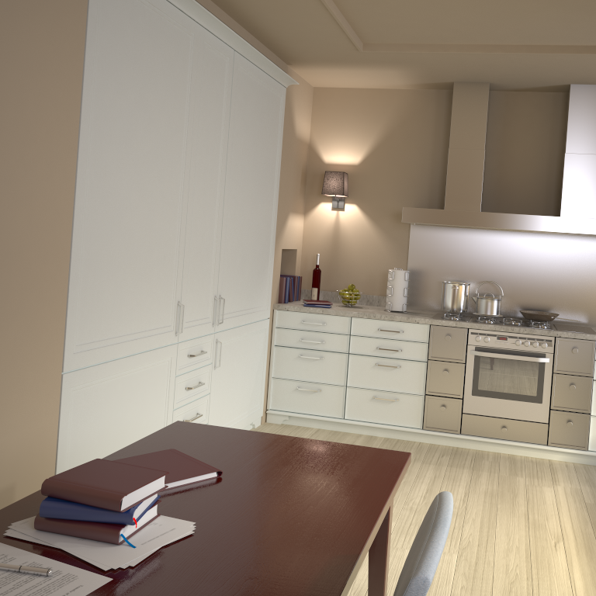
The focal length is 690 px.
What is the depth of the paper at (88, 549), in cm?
136.0
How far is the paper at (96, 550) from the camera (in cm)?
136.0
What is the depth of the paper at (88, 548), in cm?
136.0
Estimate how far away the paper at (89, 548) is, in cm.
136.0
